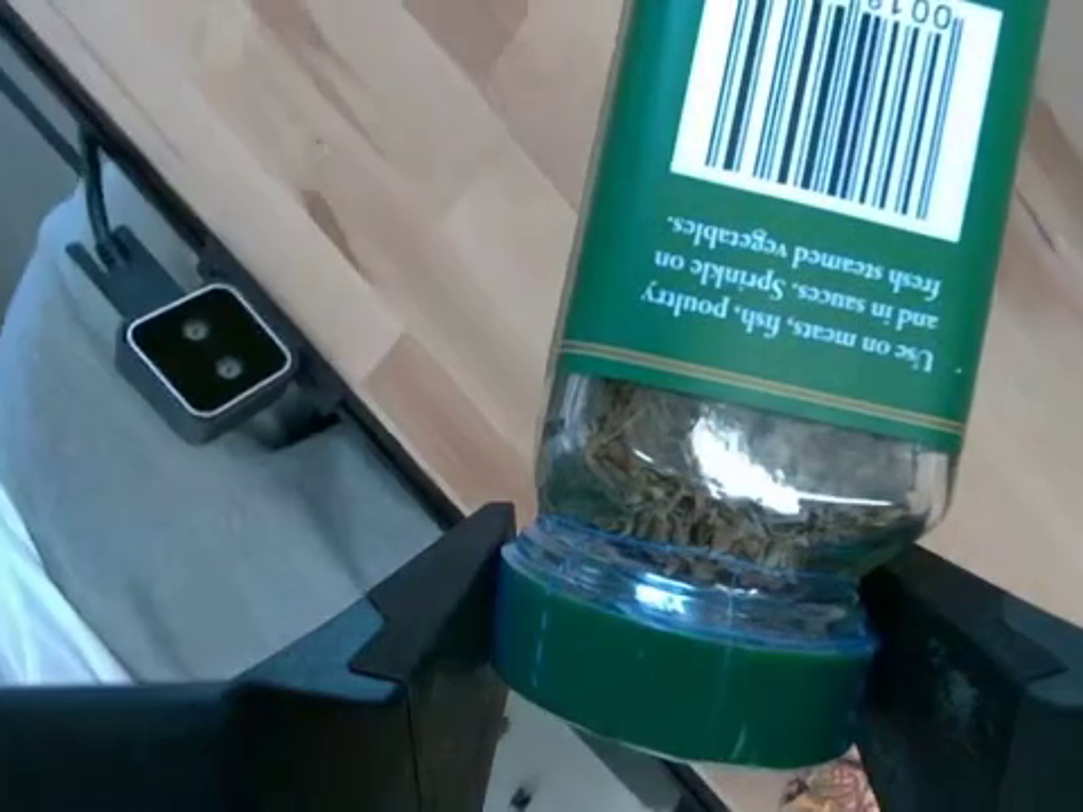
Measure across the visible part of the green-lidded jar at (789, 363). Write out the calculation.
Actual size ≈ 4.2 cm
Edges: (565, 313), (968, 404)
Size in the image = √((968 - 565)² + (404 - 313)²) = 413 px
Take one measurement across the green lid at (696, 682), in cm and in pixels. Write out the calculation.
Actual size ≈ 3.8 cm
Edges: (494, 635), (854, 720)
Size in the image = √((854 - 494)² + (720 - 635)²) = 370 px
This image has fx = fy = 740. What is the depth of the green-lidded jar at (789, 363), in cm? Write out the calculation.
Depth = focal length × actual size / size in the image = 740 × 4.2 / 413 = 7.5 cm
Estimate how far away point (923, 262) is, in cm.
7.1
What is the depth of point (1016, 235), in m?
0.15
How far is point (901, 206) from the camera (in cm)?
7.1
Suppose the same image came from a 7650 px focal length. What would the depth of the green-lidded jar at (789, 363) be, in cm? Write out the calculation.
Depth = focal length × actual size / size in the image = 7650 × 4.2 / 413 = 77.8 cm
